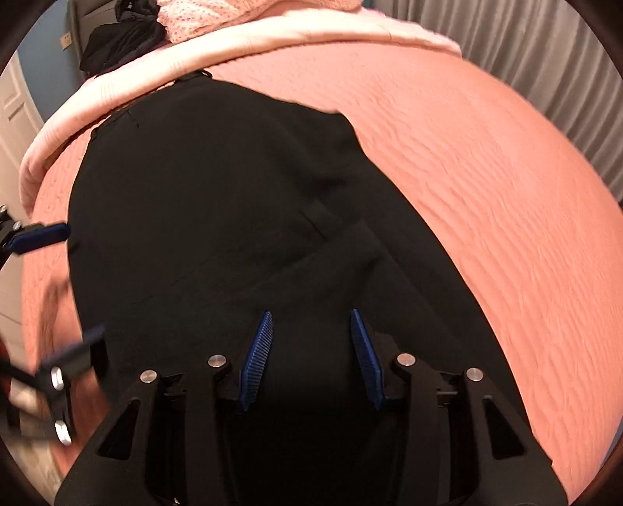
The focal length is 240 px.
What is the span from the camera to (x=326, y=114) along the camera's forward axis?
0.786 feet

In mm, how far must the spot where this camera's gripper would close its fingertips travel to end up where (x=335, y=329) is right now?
16

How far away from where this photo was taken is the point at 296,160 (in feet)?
0.673

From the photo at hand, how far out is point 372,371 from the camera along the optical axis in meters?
0.077

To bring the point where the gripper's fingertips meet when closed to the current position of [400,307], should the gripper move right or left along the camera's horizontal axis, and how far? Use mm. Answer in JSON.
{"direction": "right", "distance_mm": 58}

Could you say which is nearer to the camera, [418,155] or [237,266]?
[237,266]

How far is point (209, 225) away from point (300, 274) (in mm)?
84

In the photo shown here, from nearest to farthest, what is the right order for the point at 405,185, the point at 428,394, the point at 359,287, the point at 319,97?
the point at 428,394, the point at 359,287, the point at 405,185, the point at 319,97

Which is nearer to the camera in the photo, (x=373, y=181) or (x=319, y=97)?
(x=373, y=181)

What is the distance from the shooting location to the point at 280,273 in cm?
16.1

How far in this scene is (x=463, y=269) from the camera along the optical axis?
154mm

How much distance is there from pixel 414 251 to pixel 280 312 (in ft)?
0.341

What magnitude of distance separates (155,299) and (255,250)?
0.284ft

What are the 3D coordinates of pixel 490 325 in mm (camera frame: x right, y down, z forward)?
(135, 53, 133)

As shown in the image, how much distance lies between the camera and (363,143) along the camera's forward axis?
216 millimetres

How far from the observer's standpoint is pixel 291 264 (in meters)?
0.163

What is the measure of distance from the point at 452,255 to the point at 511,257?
74 millimetres

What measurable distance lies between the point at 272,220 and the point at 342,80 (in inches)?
10.87

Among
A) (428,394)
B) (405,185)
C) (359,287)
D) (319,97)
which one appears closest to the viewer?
(428,394)

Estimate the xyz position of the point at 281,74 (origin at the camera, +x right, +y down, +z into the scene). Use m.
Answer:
(-0.042, -0.284, 0.304)

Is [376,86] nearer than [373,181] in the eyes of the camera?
No

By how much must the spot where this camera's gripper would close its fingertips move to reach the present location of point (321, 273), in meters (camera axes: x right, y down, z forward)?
(0.008, -0.023, 0.028)

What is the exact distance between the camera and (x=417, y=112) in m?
0.259

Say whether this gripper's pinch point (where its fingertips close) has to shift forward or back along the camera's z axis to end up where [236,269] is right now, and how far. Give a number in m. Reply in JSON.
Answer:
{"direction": "forward", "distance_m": 0.036}

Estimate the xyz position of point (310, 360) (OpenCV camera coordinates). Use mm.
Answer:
(1, 58, 121)

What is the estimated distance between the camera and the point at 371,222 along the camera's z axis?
176 millimetres

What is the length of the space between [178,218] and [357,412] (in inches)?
7.63
